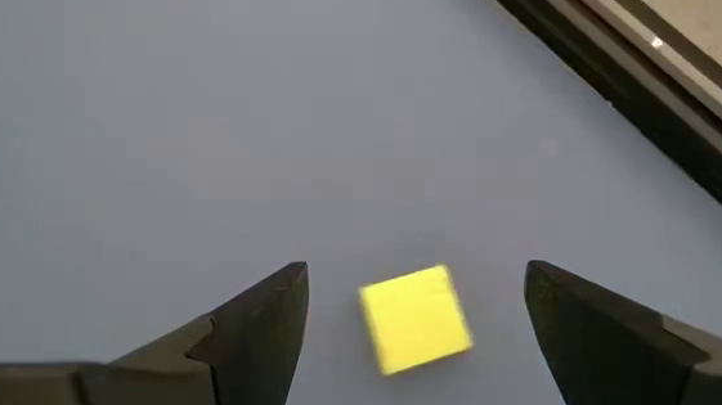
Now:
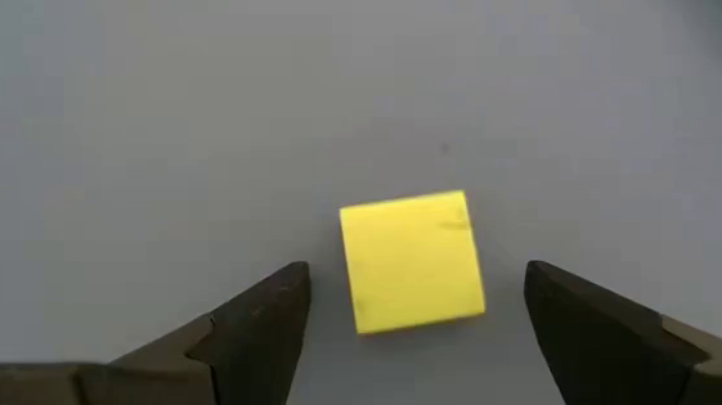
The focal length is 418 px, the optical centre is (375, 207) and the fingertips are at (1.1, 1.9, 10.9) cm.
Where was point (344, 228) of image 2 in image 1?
[365, 299]
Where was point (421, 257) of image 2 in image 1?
[420, 314]
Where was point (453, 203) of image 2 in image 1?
[437, 275]
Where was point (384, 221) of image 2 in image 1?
[391, 292]
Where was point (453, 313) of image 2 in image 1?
[448, 350]
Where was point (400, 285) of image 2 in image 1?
[408, 335]
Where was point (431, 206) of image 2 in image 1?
[423, 277]
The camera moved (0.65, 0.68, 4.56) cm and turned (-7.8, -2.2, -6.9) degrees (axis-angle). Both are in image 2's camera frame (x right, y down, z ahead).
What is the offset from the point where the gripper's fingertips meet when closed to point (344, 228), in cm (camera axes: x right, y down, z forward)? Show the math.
Match in image 1: (365, 299)
Lens distortion: small
With the camera's turn undone = (365, 299) rotated by (7.8, 2.2, 6.9) degrees = (374, 240)
Shift in x = 374 − 344 = 30 px
Pixels from centre = 374 − 375 = -1 px
Depth = (focal length × move right − pixels from centre × move ahead) / shift = (418 × 0.65 − (-1) × 4.56) / 30 = (271.7 − (-4.56)) / 30 = 276.26 / 30 = 9.2 cm
Right of the camera = (x − centre x) × depth / focal length = (344 − 375) × 9.2 / 418 = -0.7 cm
Down from the camera = (y − centre y) × depth / focal length = (228 − 207) × 9.2 / 418 = 0.5 cm
Offset = (right, down, depth) − fingertips = (-0.7, 0.5, 9.2) − (1.1, 1.9, 10.9) = (-1.8, -1.4, -1.7) cm
Would closing now pinch that exact spot? no
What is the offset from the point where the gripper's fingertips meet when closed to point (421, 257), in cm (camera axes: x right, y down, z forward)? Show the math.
Match in image 1: (420, 314)
Lens distortion: small
With the camera's turn undone = (420, 314) rotated by (7.8, 2.2, 6.9) degrees = (425, 261)
Shift in x = 425 − 421 = 4 px, too small to triangulate
Depth ≈ 9.4 cm
Right of the camera = (x − centre x) × depth / focal length = (421 − 375) × 9.4 / 418 = 1.0 cm
Down from the camera = (y − centre y) × depth / focal length = (257 − 207) × 9.4 / 418 = 1.1 cm
Offset = (right, down, depth) − fingertips = (1.0, 1.1, 9.4) − (1.1, 1.9, 10.9) = (-0.1, -0.8, -1.5) cm
Would closing now pinch that exact spot? maybe
